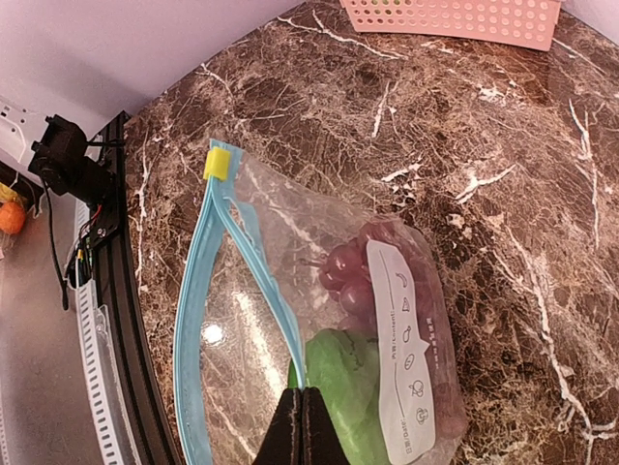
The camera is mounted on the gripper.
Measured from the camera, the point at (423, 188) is 0.284 metres away.
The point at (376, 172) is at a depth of 0.308 metres.
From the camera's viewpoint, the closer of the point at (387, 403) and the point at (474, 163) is the point at (387, 403).
